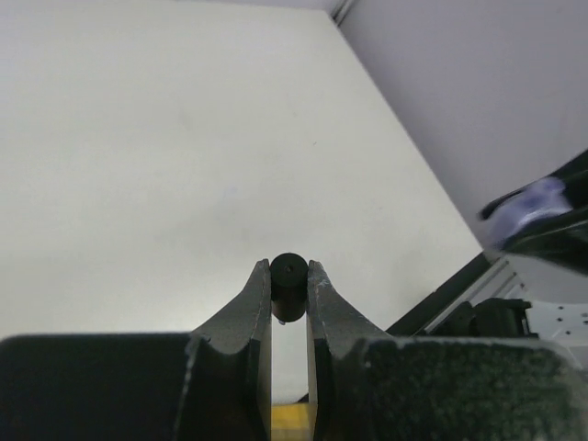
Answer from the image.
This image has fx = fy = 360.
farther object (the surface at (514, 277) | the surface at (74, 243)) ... The surface at (514, 277).
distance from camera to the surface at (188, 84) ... 59 centimeters.
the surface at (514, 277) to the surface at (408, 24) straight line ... 62 centimeters.
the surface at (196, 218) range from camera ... 50 centimeters.
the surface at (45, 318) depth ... 38 centimeters.
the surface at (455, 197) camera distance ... 86 centimeters.
